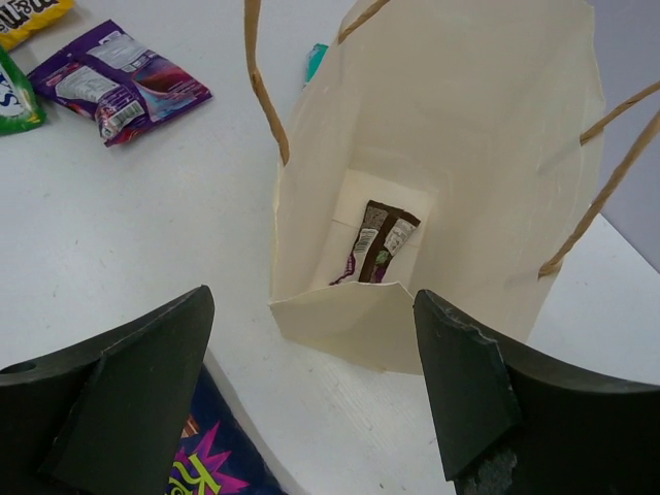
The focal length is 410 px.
> the dark brown bar wrapper near (376, 242) vs pixel (204, 439), which is further away
dark brown bar wrapper near (376, 242)
> How far off is pixel (585, 335) from whoever took this picture, in inches? Just the number.
17.4
> Checking: how far is pixel (403, 223) from my camera right now, in inches? Just the number.
17.3
> How far away does pixel (540, 349) sit from the point where this was shot, in inches? Just the number.
17.1
> How far is pixel (117, 73) from where the picture was taken, in inches? Just the number.
17.2
